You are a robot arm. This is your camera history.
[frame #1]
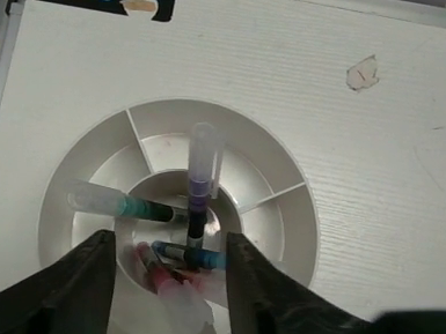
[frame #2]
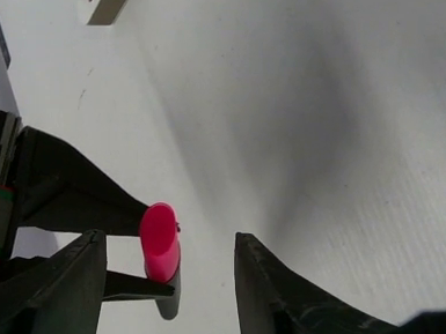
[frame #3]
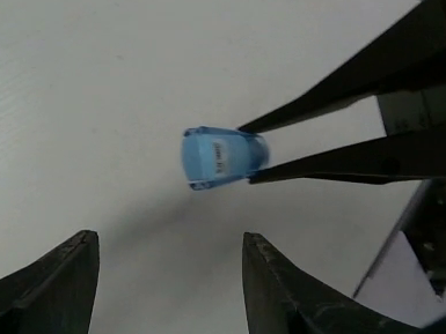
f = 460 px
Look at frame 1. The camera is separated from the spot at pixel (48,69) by 34.1 cm.
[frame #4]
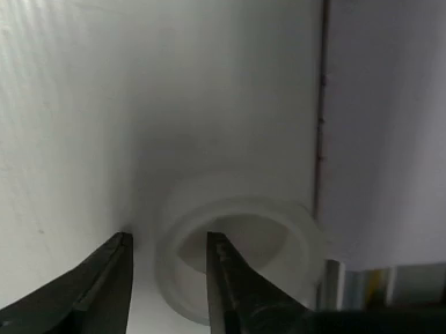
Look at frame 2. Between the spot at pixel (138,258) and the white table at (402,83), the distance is 32.2 cm.
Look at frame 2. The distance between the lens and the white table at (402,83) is 22.3 cm.
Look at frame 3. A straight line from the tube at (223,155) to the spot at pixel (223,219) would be 22.0 cm long.
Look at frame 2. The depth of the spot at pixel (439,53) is 20.9 cm.
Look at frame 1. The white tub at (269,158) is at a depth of 25.9 cm.
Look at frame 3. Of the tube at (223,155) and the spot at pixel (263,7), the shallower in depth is the tube at (223,155).
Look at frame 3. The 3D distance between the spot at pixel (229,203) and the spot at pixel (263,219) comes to 4.3 cm.
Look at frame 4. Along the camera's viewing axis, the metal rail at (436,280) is 17.0 cm out.
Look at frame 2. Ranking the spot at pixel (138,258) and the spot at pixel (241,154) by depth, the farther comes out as the spot at pixel (138,258).
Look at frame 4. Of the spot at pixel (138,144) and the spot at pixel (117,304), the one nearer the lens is the spot at pixel (117,304).
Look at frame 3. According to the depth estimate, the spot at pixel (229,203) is 42.2 cm from the camera.
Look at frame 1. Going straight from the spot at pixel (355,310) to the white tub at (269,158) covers 14.8 cm.
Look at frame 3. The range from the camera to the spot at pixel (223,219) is 41.3 cm.
